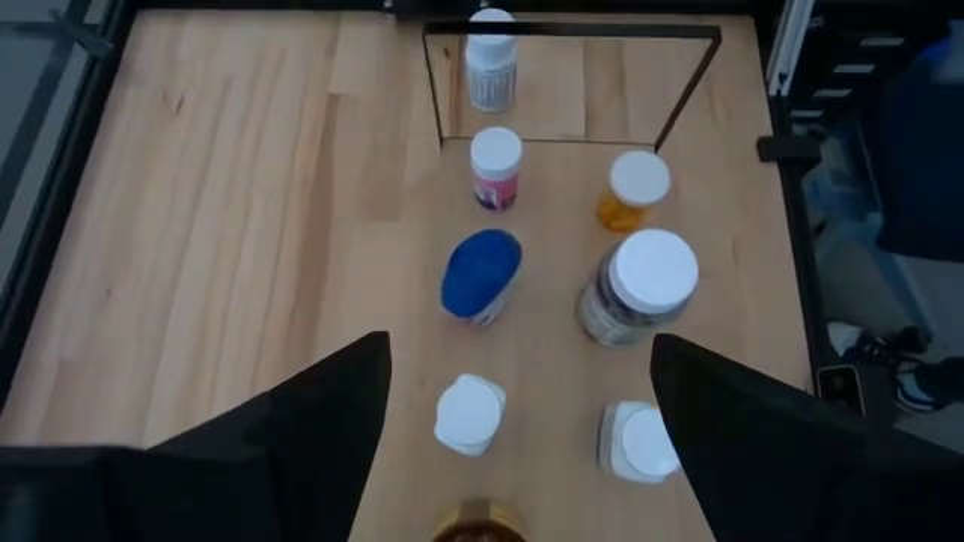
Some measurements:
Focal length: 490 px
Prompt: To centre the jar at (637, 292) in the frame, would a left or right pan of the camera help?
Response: right

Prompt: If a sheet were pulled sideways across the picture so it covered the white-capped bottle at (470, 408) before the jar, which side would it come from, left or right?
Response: left

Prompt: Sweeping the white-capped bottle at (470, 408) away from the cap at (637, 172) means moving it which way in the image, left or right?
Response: left

